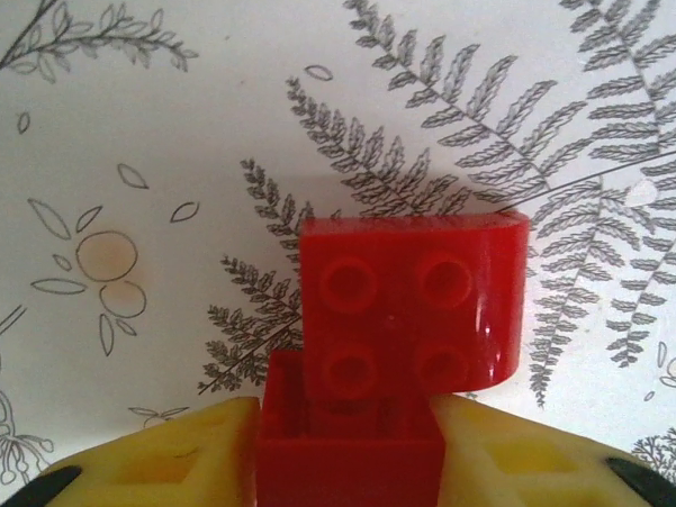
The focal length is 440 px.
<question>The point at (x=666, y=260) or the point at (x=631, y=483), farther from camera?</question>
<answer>the point at (x=666, y=260)</answer>
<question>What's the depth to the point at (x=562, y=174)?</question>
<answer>around 0.094 m</answer>
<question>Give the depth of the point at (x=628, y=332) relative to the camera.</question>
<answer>around 0.105 m</answer>
